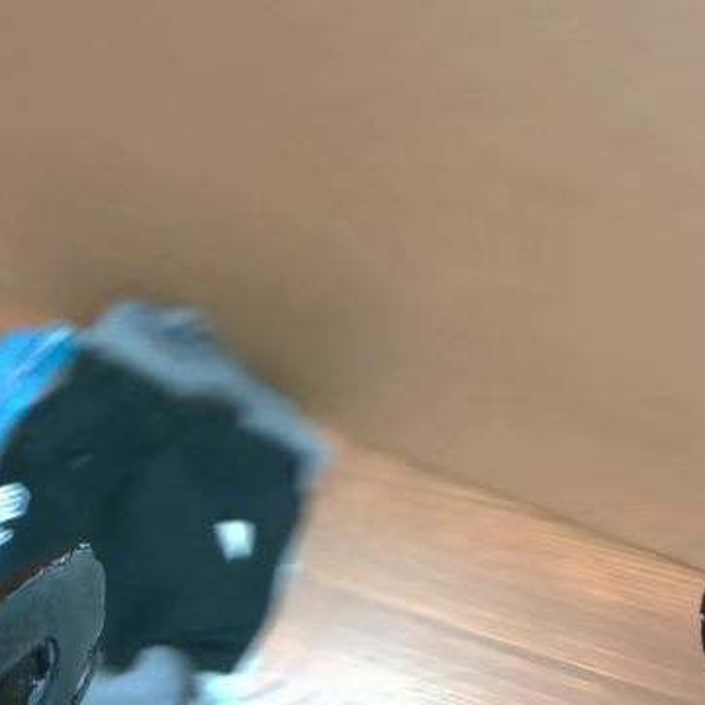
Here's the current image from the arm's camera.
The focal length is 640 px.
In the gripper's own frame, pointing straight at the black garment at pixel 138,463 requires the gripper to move down.
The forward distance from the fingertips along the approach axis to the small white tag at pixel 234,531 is 30.5 centimetres.
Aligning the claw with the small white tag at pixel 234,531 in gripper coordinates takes 13.3 centimetres to the left and 26.4 centimetres down.
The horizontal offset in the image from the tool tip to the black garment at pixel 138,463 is 19.7 centimetres to the left.
